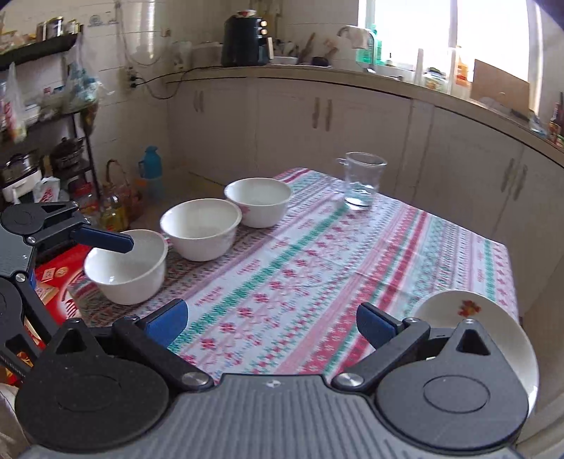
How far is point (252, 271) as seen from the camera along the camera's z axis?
343mm

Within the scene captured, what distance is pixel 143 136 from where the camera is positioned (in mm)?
1534

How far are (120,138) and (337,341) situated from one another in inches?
68.92

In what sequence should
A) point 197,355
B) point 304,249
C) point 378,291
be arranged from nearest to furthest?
point 197,355, point 378,291, point 304,249

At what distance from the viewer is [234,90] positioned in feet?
4.03

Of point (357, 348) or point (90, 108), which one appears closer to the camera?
point (357, 348)

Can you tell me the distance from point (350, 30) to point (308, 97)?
0.49 m

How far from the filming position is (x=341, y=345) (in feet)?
0.82

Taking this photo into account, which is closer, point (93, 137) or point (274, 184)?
point (274, 184)

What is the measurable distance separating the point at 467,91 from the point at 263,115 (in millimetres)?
1073

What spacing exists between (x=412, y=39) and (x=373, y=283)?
1.49m

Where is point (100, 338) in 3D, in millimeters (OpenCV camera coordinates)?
(-61, 34, 74)

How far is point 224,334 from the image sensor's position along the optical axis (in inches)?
10.18

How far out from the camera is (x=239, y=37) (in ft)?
3.46

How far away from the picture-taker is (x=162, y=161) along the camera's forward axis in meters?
1.74

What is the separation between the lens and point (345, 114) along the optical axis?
3.138 feet

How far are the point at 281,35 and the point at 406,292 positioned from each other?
1754 millimetres

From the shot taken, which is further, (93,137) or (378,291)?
(93,137)

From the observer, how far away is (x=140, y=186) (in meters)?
1.49

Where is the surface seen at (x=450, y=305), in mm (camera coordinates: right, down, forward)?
(205, 72, 247)

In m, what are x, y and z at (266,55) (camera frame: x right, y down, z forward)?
(-0.034, -0.986, 1.136)

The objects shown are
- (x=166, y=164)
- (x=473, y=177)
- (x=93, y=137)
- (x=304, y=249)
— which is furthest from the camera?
(x=166, y=164)

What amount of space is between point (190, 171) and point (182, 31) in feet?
3.54
